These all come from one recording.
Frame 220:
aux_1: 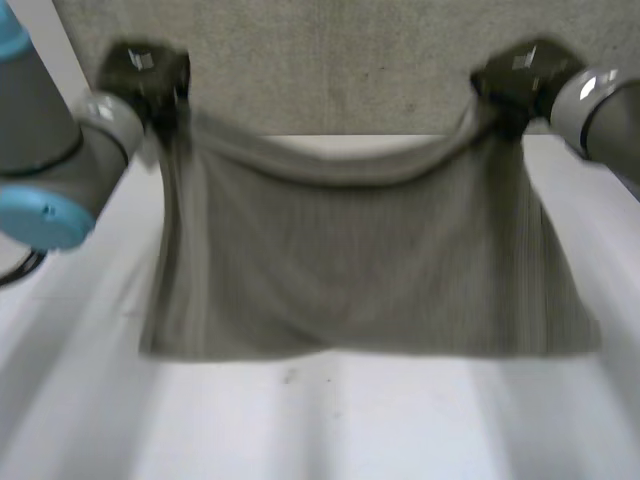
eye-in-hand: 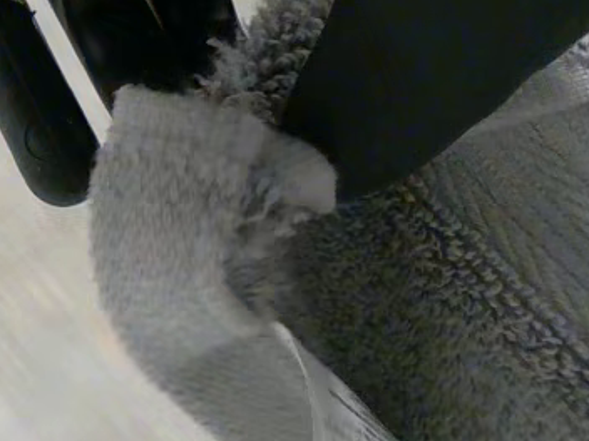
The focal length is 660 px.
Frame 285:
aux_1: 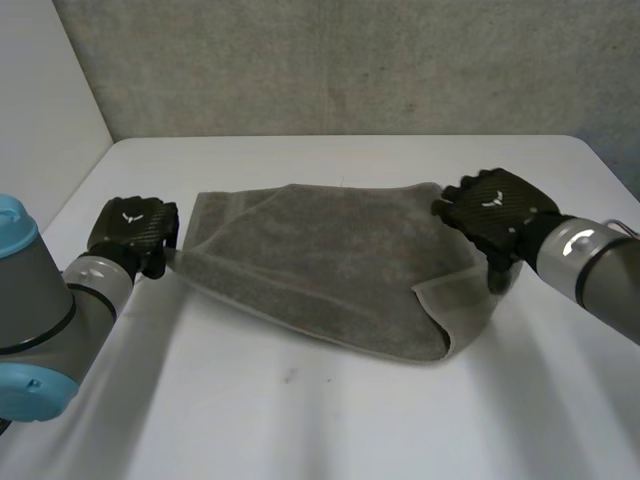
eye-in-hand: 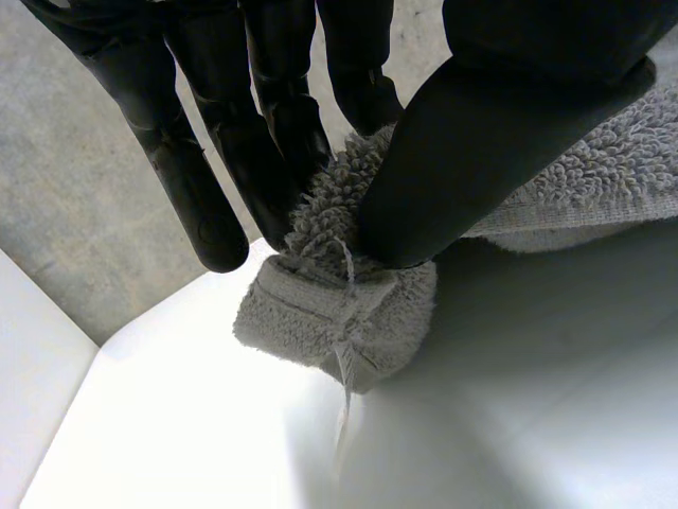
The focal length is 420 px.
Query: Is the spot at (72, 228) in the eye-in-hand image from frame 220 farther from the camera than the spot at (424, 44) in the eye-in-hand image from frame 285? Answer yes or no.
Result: No
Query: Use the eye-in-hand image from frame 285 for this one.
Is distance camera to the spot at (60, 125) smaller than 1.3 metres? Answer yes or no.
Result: Yes
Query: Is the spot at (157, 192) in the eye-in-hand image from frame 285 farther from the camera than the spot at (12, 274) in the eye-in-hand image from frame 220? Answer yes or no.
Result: Yes
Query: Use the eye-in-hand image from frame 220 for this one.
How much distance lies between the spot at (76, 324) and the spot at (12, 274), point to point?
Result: 0.068 metres
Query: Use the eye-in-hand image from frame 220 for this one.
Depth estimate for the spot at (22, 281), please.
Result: 0.538 metres
